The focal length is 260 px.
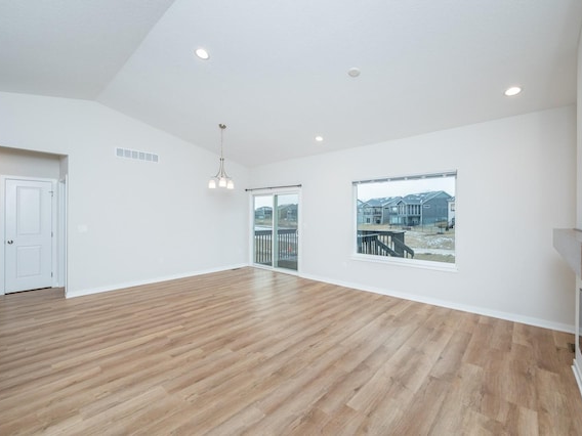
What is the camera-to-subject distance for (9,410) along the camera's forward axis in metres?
1.94

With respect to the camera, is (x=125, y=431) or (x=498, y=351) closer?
(x=125, y=431)

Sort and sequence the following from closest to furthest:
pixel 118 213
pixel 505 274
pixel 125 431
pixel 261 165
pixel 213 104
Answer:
pixel 125 431
pixel 505 274
pixel 213 104
pixel 118 213
pixel 261 165

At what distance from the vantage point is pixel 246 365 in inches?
97.6

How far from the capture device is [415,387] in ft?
7.05

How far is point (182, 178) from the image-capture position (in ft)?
19.6

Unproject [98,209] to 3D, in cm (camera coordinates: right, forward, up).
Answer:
(-357, 489, 16)

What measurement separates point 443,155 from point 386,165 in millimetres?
913

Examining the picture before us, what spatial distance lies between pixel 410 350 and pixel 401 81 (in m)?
3.09

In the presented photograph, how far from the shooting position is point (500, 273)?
356cm

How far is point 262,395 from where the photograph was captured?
2071 millimetres

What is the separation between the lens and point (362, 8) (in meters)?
2.29

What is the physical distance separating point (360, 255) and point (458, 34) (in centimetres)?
368

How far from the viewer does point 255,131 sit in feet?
16.5

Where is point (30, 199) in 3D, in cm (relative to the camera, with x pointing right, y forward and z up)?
(-502, 509, 37)

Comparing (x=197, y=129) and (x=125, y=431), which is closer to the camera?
(x=125, y=431)

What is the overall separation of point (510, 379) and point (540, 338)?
1221mm

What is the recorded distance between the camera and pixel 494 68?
8.80ft

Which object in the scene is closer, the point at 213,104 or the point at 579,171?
the point at 579,171

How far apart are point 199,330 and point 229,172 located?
4398 millimetres

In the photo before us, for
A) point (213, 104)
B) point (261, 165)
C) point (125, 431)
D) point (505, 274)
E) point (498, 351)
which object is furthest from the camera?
point (261, 165)

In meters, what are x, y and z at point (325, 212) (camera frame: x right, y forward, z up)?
(0.75, 5.59, 0.12)

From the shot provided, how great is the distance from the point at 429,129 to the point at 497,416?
366cm
